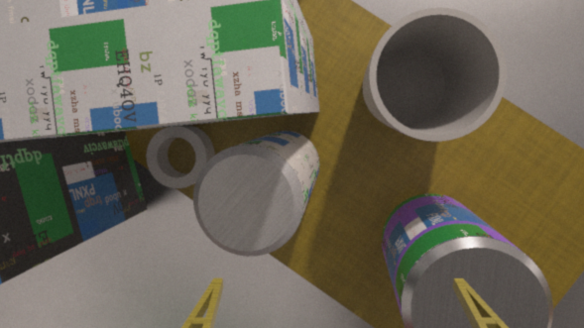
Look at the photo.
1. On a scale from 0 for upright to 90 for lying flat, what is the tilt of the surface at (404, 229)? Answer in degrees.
0 degrees.
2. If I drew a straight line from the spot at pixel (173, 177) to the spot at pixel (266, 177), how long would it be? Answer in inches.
6 inches.
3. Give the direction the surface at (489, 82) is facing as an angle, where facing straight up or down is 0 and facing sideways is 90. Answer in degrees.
90 degrees.
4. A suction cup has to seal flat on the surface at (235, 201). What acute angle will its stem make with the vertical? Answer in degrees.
0 degrees.
